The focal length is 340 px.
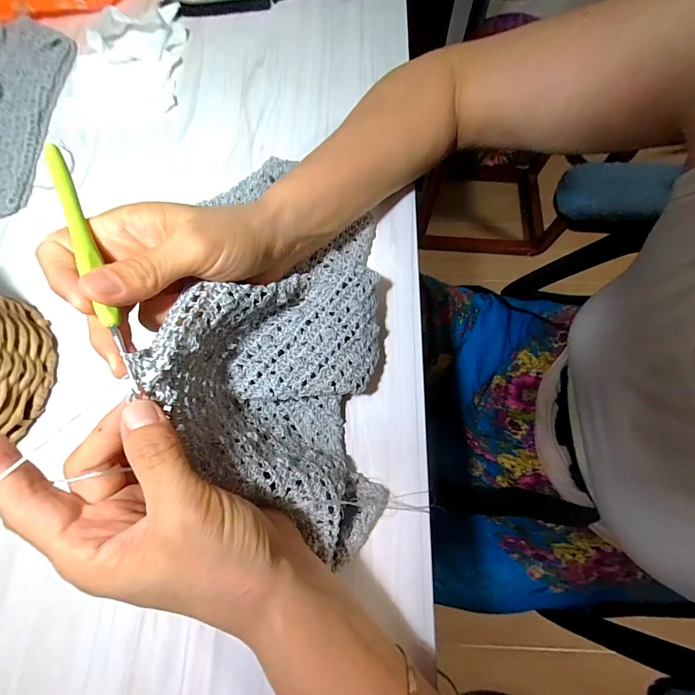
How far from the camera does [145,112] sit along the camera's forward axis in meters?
0.344

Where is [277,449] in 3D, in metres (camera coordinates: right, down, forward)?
(-0.043, 0.062, 0.208)

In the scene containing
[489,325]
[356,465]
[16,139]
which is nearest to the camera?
[356,465]

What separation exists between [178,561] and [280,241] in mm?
162

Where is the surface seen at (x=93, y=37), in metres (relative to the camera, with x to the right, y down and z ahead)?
(-0.256, -0.312, 0.343)

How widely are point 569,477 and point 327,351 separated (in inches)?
12.41

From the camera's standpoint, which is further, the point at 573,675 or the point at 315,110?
the point at 573,675

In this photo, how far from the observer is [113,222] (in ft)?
0.543

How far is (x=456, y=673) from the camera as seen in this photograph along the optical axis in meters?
0.854

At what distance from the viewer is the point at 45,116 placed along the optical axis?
0.339 meters

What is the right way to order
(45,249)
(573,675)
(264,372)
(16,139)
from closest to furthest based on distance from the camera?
(45,249) → (264,372) → (16,139) → (573,675)

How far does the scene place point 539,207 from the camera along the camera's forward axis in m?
1.172

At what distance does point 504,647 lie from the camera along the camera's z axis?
2.894ft

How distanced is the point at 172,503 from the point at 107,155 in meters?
0.360

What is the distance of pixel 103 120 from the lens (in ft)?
1.110

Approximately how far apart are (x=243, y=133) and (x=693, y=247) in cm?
36.7

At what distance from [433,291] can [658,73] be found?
275 millimetres

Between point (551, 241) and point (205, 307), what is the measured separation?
1.271 metres

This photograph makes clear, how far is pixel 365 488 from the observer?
0.734 feet

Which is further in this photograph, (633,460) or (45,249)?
(633,460)

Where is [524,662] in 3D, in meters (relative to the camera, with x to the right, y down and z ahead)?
(0.450, 0.801, 0.868)

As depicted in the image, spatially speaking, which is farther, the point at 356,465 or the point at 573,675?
the point at 573,675

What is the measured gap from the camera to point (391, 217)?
302 millimetres
